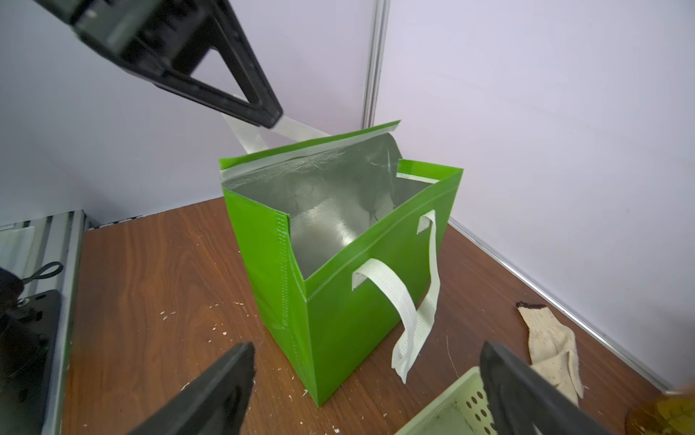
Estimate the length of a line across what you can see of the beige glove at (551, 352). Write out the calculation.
True span: about 7.7 cm
Opposite edges: (530, 358), (576, 347)
Span in pixels = sqrt((576 - 530)^2 + (358 - 347)^2) = 47 px
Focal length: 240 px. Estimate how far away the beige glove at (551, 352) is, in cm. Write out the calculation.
Depth = focal length * true span / span in pixels = 240 * 7.7 / 47 = 39.3 cm
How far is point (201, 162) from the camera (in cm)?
61.2
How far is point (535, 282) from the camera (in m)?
0.526
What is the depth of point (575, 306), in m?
0.480
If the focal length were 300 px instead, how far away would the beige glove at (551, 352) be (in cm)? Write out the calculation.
Depth = focal length * true span / span in pixels = 300 * 7.7 / 47 = 49.1 cm
